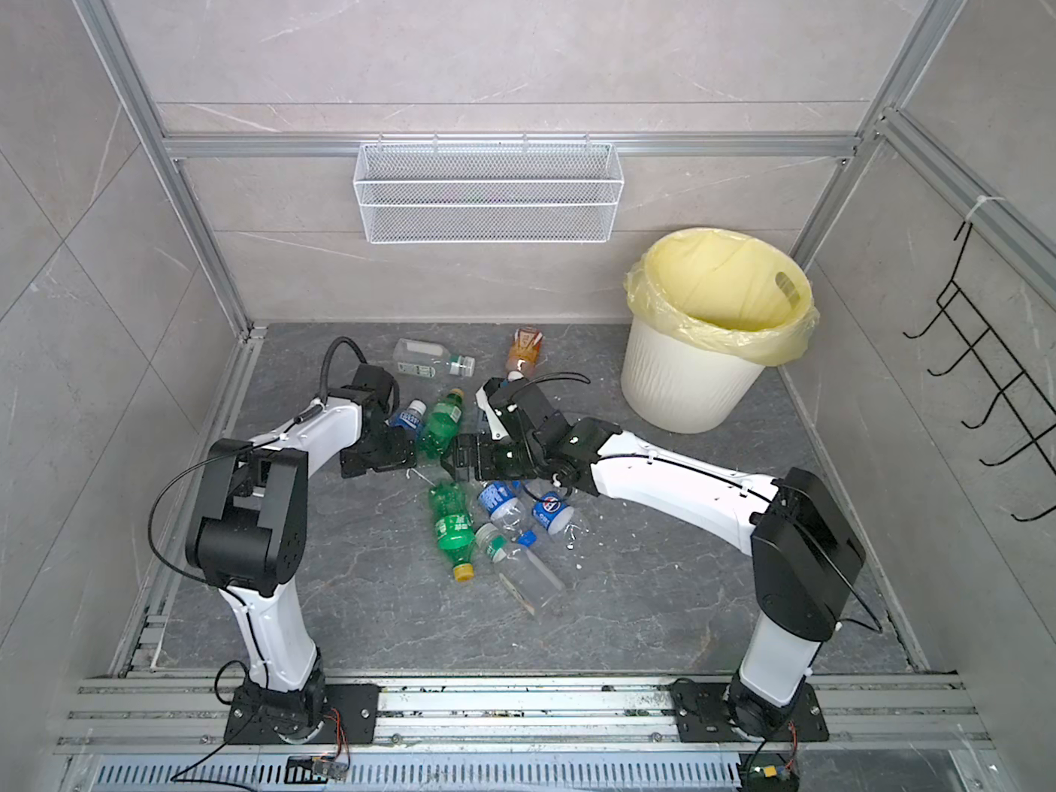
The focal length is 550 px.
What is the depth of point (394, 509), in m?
0.95
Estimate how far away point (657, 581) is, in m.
0.87
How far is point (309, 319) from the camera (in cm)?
126.1
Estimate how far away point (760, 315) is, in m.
1.00
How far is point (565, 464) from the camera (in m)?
0.62
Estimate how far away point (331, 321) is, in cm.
126.0
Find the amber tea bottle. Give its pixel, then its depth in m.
(525, 343), 1.122 m
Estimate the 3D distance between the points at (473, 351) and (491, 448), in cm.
44.7
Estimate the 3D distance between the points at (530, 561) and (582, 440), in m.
0.32
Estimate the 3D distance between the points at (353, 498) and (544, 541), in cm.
33.9
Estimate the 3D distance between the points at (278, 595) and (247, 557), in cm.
6.2
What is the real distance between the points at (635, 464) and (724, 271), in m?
0.60
